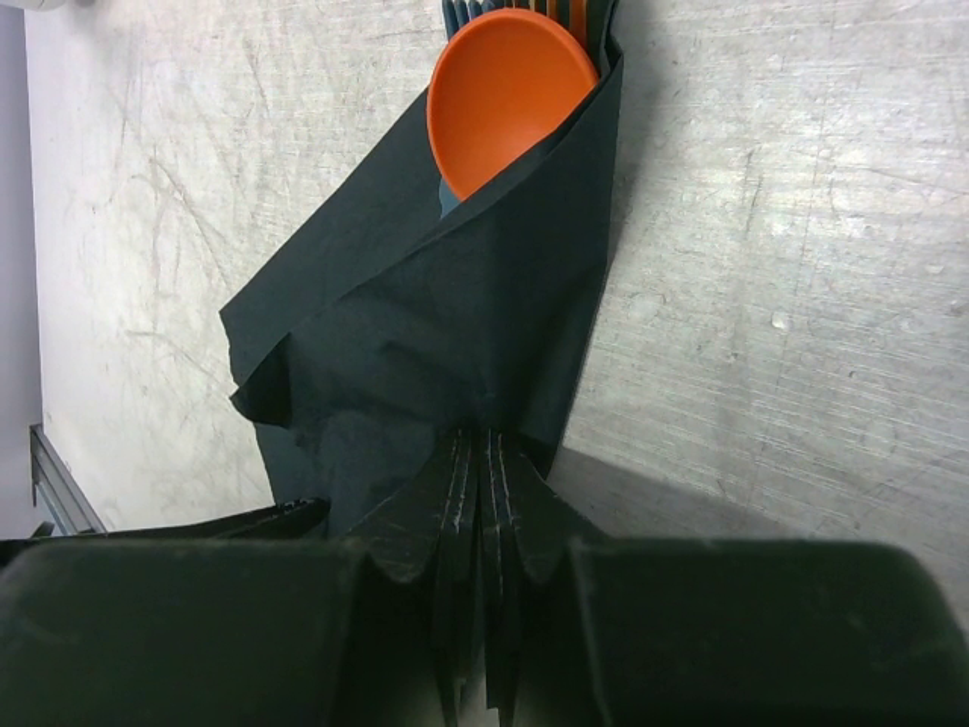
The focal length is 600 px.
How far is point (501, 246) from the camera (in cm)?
11.9
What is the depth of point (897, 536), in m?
0.10
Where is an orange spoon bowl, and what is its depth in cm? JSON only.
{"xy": [512, 74], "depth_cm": 12.1}
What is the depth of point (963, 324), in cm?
8.8
